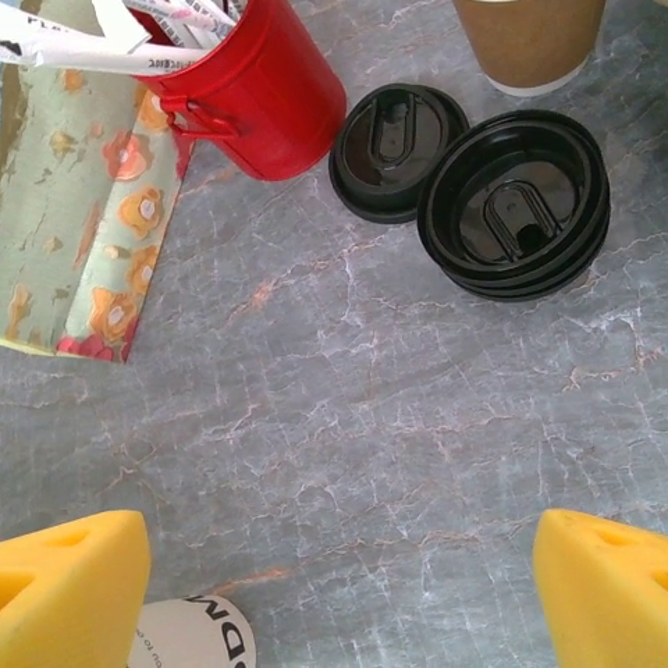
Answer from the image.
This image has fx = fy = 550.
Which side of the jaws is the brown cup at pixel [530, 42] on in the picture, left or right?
right
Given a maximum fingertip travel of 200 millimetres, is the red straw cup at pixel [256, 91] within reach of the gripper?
no
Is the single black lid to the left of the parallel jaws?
no
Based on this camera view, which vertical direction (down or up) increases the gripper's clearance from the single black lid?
down
